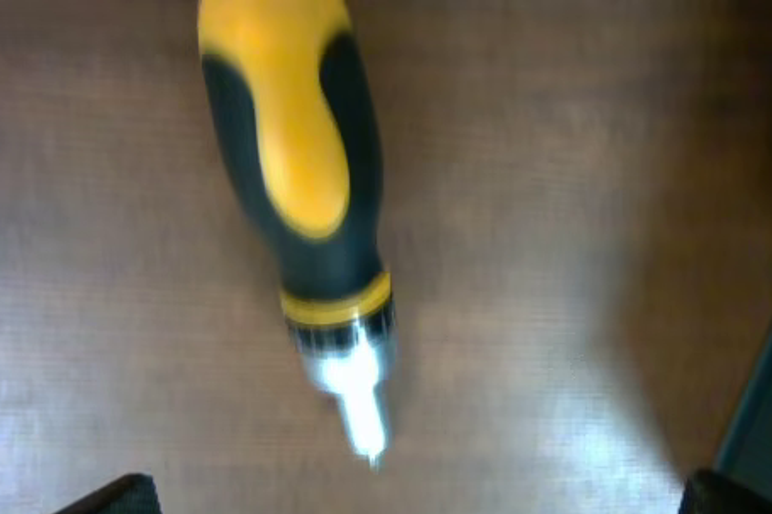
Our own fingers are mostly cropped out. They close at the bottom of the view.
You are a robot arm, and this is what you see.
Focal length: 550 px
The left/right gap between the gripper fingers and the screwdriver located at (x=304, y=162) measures 2.0 centimeters left.
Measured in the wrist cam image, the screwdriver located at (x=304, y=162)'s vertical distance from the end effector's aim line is 5.3 centimeters up.
